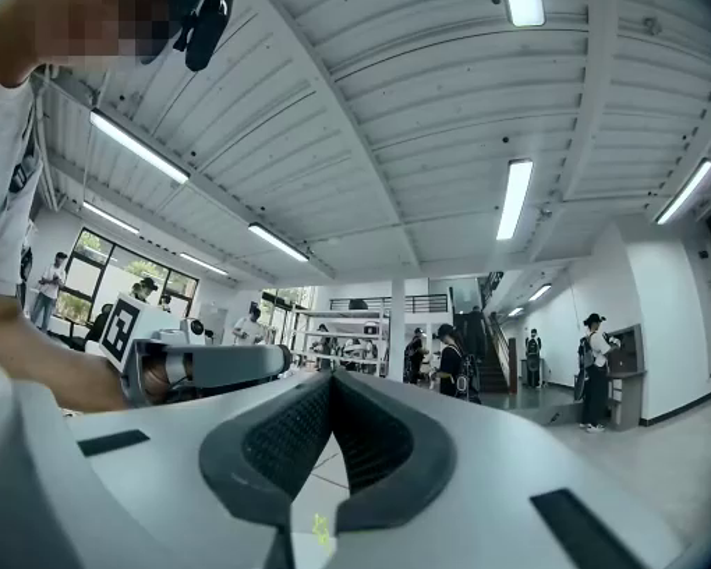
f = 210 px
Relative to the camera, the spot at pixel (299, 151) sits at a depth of 1.78m.
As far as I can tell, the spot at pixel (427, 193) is 2.24m from the camera.
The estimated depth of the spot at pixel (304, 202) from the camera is 2.53m.
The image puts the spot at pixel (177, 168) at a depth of 1.46m.
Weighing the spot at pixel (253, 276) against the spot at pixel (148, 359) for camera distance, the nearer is the spot at pixel (148, 359).
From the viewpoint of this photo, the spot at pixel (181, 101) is 1.10m away.
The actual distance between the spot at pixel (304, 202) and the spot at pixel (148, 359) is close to 2.69m.
